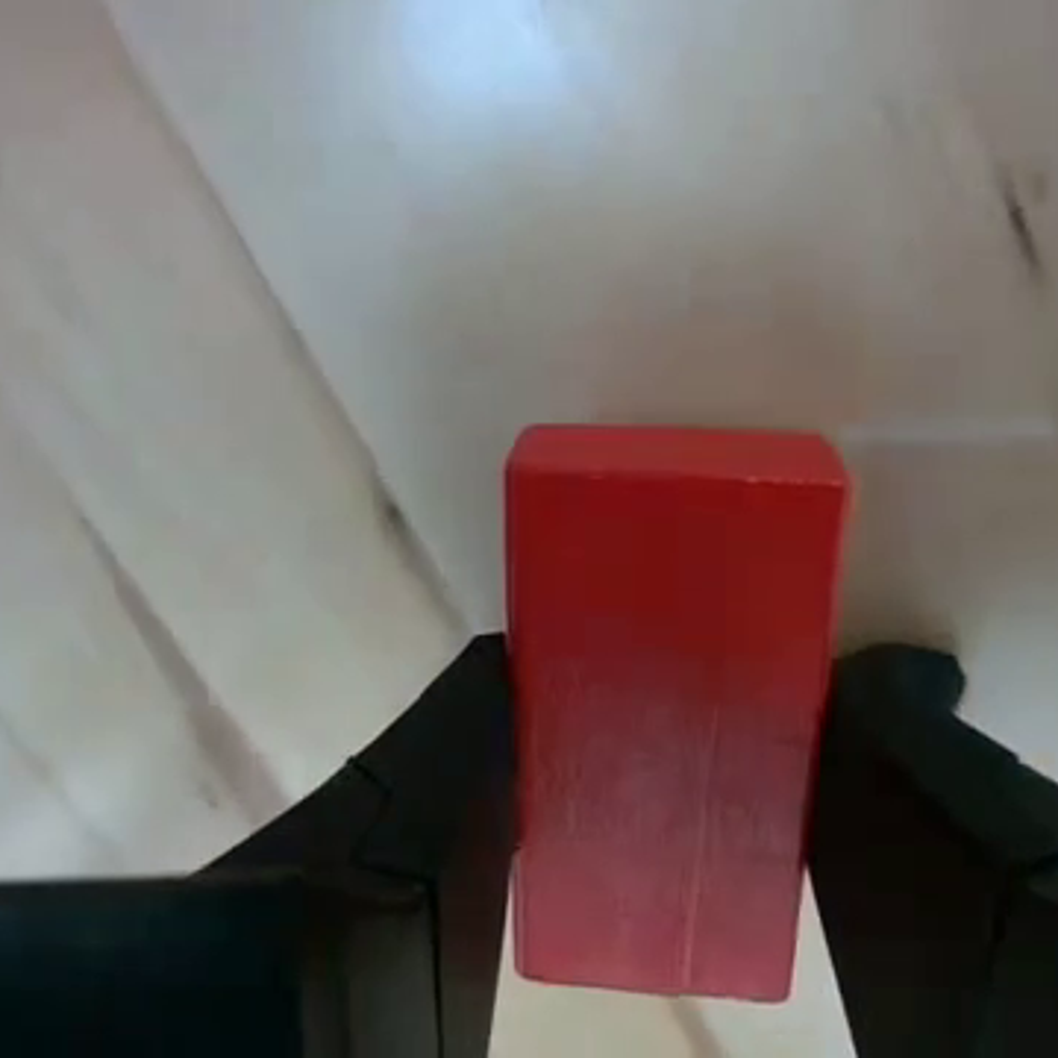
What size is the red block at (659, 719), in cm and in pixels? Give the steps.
Actual size ≈ 6.1 cm
Opposite edges: (640, 988), (681, 431)
Size in the image = √((681 − 640)² + (988 − 431)²) = 559 px
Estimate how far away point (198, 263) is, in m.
0.110
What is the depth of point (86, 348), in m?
0.120
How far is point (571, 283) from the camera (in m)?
0.099
